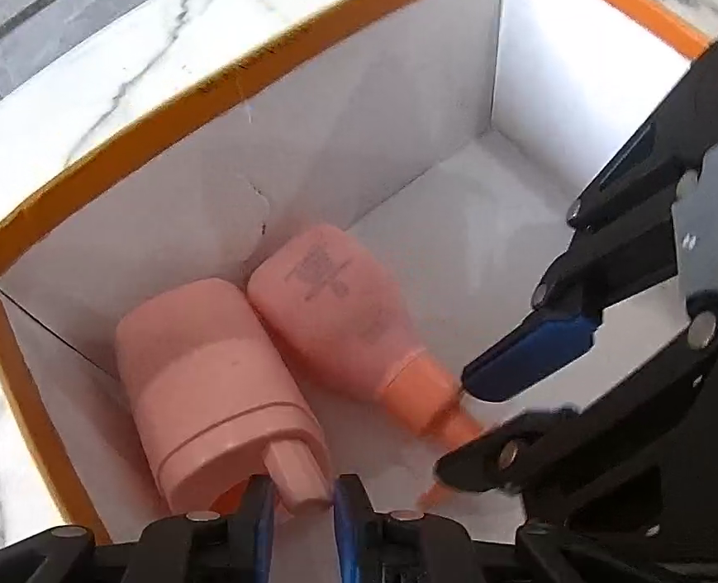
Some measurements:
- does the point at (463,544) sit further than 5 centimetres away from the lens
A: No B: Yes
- B
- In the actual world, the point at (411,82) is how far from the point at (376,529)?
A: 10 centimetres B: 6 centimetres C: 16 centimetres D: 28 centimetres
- C
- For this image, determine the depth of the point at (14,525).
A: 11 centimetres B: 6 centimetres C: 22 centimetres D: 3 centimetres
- C
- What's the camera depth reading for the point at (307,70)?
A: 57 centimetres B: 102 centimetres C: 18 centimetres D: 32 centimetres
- C
